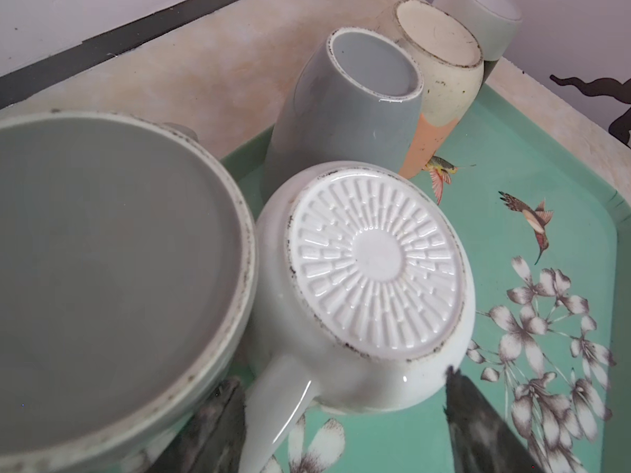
Prompt: Compute the x-y correction (gripper frame, no approach) needed to point the gripper at the white mug at 359,329. (in cm)
Response: Right by 0.5 cm, up by 0.5 cm

Prompt: Exercise: find the lateral displacement from the fingertips to the grey mug at 352,109. (in cm)
Response: Right by 0.5 cm

Prompt: To aim at the grey mug at 352,109, must I shift up or down in what my camera sees?
Response: Up

